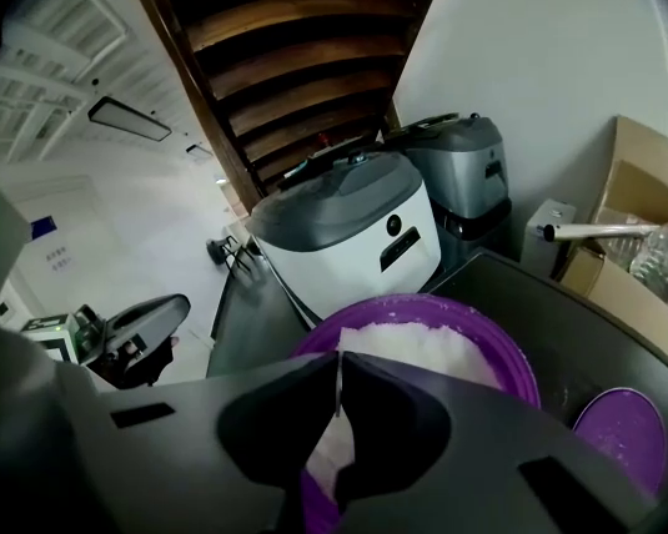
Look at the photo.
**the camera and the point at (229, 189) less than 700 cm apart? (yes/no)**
yes

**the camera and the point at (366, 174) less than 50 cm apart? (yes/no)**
yes

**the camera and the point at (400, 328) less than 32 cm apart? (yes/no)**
yes

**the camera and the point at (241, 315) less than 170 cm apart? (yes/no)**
no

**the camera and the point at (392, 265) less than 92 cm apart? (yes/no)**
yes

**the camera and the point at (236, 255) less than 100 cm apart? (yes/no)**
no

